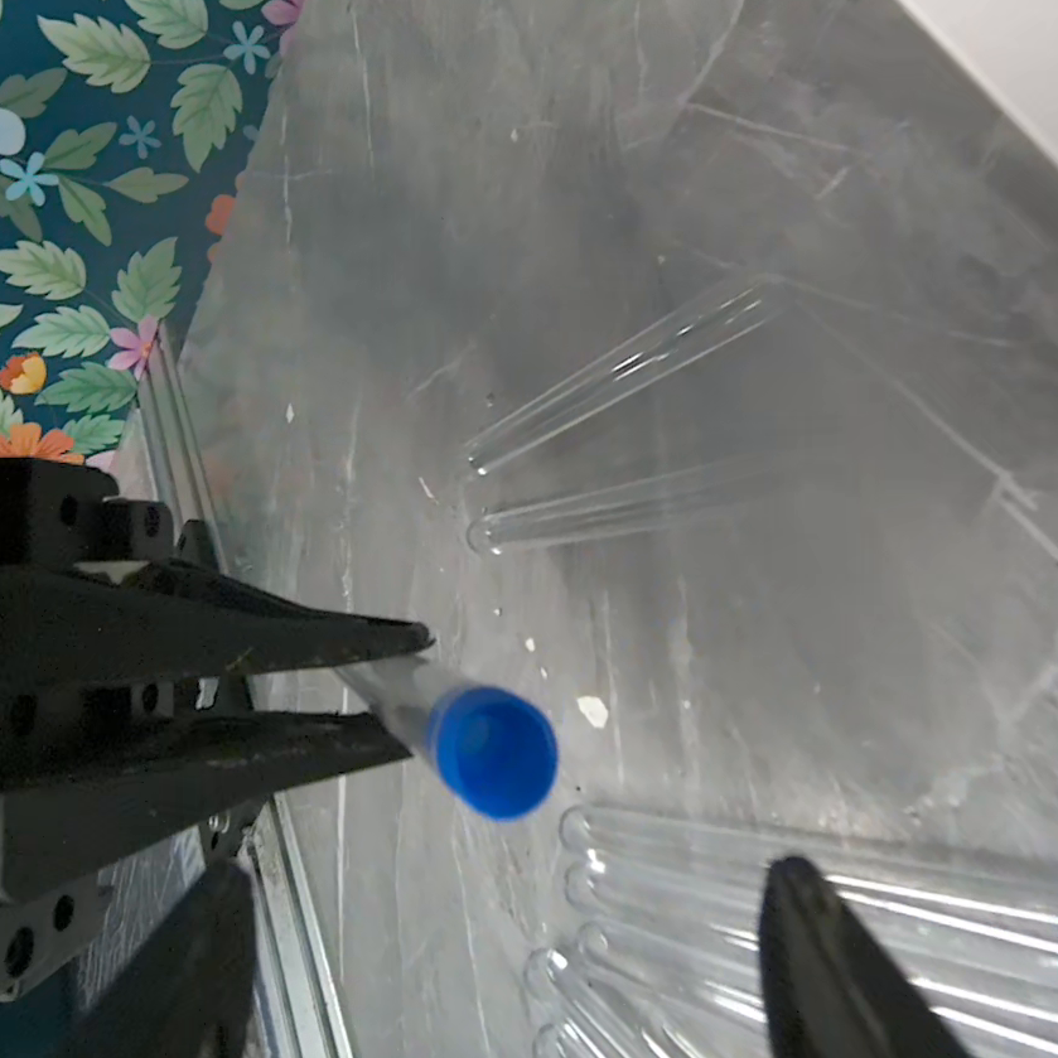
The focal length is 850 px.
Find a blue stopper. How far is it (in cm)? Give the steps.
Pixel: (512, 729)
Opposite edges: (453, 790), (535, 708)
Span in pixels = √((535 - 453)² + (790 - 708)²) = 116 px
Real span ≈ 2.1 cm
Distance = focal length · real span / span in pixels = 850 · 2.1 / 116 = 15.4 cm
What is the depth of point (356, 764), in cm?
17.4
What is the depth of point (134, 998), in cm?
7.8
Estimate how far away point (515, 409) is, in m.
0.32
